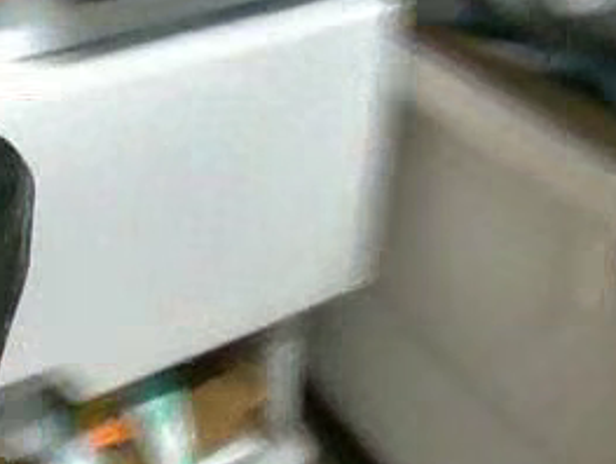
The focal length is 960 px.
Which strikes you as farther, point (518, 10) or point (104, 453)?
point (104, 453)

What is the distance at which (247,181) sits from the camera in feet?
1.316

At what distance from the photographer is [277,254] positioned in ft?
1.426

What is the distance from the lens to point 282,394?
512 mm

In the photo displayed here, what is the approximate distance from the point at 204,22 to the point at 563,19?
131mm

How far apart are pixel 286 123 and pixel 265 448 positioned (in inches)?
8.60

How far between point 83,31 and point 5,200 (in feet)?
0.805

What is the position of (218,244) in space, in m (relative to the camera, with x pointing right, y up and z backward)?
(-0.038, -0.005, -0.411)

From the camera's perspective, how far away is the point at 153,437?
48.4 centimetres

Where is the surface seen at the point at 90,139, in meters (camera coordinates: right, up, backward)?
(-0.077, 0.033, -0.339)

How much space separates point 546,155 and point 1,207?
0.849 ft

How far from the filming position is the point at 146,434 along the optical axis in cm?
48.2

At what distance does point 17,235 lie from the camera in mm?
96

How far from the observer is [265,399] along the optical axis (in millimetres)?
525

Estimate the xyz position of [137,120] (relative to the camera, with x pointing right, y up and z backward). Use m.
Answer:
(-0.063, 0.041, -0.349)

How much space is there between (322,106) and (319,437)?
0.188 m

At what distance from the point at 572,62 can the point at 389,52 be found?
8.0cm

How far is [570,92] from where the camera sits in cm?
33.2

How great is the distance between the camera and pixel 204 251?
0.410m
